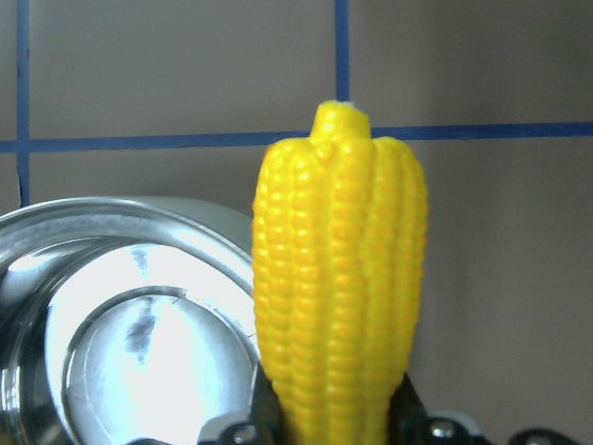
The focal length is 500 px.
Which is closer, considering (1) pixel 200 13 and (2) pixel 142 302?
(2) pixel 142 302

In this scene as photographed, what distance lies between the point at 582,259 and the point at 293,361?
29.3 cm

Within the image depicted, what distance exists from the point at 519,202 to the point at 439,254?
0.066 m

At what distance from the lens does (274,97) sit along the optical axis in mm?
358

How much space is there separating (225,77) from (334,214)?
265 mm

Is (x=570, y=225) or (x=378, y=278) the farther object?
(x=570, y=225)

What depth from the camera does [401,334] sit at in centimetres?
13.0

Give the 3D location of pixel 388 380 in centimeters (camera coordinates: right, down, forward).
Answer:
(2.5, 4.3, 13.6)

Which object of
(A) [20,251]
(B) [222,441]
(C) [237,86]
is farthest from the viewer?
(C) [237,86]

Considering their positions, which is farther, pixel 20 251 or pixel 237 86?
pixel 237 86

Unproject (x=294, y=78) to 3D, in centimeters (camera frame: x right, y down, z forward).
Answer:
(-0.2, -10.4, 35.7)

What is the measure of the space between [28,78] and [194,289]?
0.688 ft

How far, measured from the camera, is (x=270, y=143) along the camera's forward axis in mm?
358

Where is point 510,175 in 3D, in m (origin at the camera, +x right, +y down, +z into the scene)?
(0.149, -0.032, 0.347)

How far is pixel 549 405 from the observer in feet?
1.135

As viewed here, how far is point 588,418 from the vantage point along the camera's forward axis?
13.56 inches

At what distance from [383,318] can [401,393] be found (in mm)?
25

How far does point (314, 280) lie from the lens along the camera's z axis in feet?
0.409

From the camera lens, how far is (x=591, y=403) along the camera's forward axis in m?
0.344

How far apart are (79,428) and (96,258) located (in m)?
0.117

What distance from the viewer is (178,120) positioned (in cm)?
36.2

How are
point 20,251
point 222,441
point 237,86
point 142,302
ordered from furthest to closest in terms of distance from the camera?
point 237,86, point 142,302, point 20,251, point 222,441

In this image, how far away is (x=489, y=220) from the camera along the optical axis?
0.348 meters
